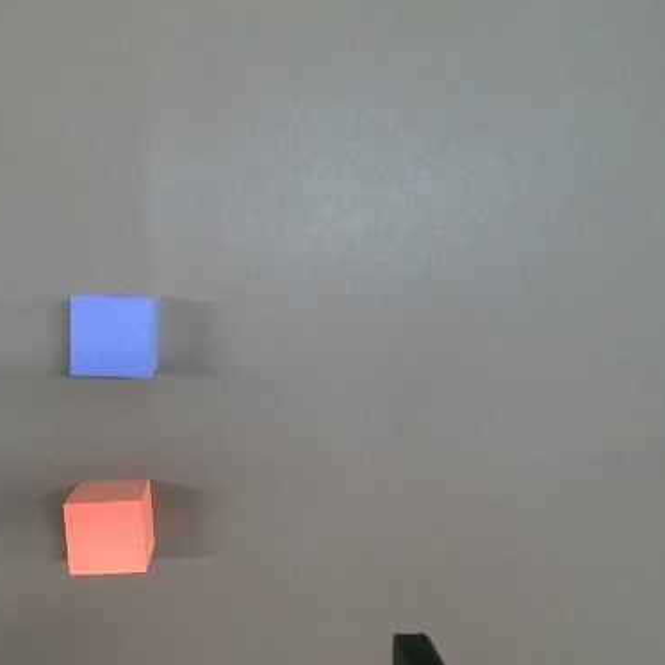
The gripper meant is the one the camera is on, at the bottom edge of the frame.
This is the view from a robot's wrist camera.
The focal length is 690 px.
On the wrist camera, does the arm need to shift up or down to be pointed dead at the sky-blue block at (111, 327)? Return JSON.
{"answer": "up"}
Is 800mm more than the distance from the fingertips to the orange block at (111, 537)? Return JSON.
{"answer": true}
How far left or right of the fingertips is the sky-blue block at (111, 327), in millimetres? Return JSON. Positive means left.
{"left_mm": 78}
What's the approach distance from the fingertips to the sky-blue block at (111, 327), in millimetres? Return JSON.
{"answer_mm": 358}
